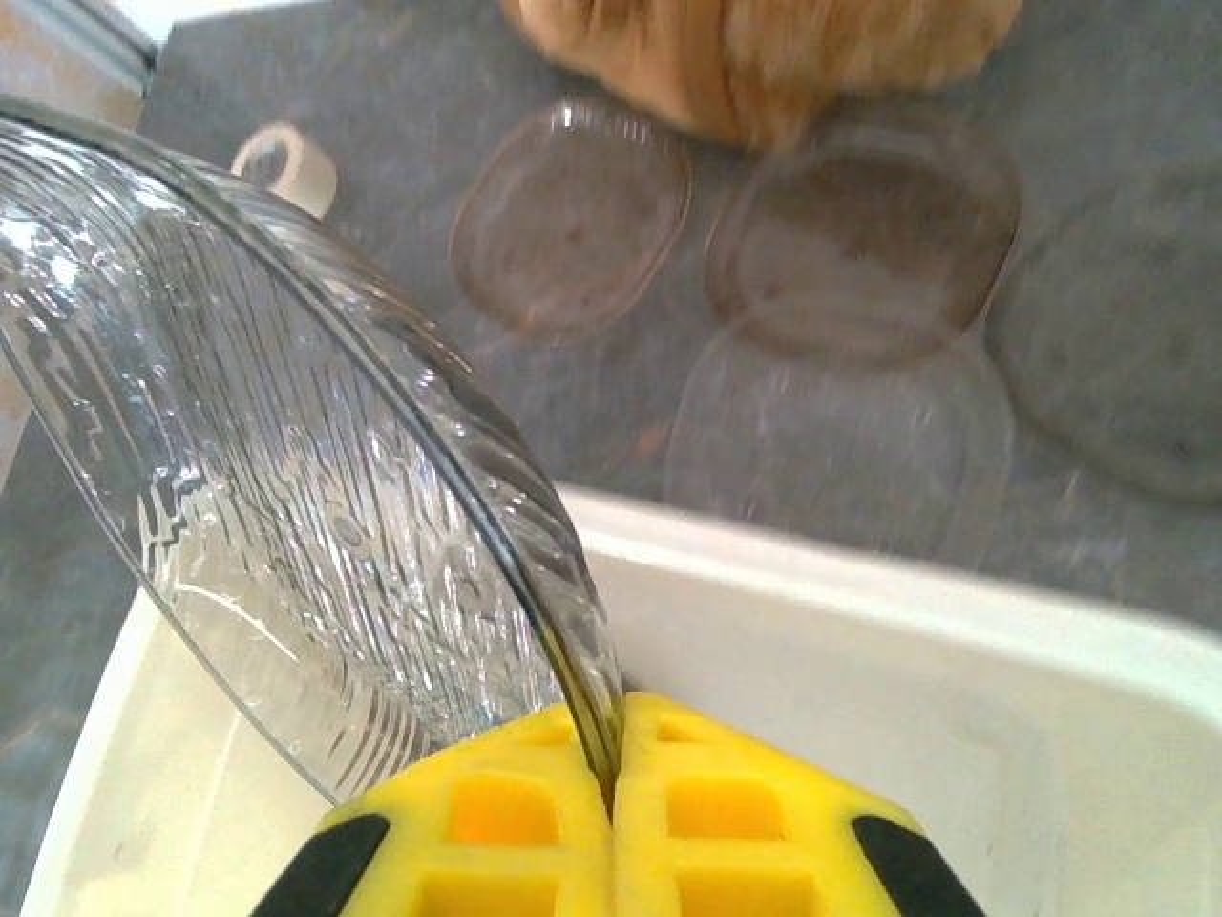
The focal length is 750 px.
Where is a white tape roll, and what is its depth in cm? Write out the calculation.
Location: (277, 161)
Edge pixels: (246, 141), (334, 187)
Apparent size = sqrt((334 - 246)^2 + (187 - 141)^2) = 99 px
Physical size: about 7.0 cm
Distance from the camera = focal length * physical size / apparent size = 750 * 7.0 / 99 = 53.0 cm
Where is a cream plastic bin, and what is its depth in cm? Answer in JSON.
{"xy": [1045, 726], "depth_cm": 30.0}
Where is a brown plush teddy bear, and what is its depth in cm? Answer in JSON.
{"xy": [739, 71], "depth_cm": 35.1}
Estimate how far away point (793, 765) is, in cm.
7.2
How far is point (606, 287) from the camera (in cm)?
43.1
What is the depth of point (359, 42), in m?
0.572
